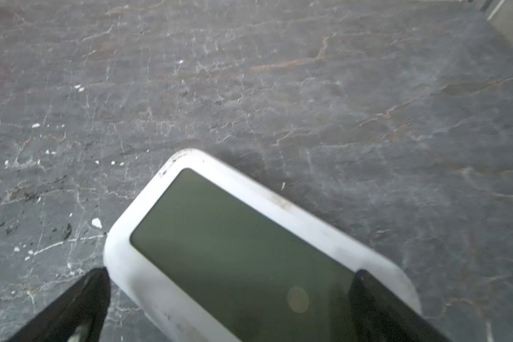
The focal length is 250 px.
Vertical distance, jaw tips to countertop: 61 mm
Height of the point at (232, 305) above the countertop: 46 mm
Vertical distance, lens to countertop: 166 mm
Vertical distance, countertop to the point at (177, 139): 0 mm
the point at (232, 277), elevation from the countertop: 46 mm
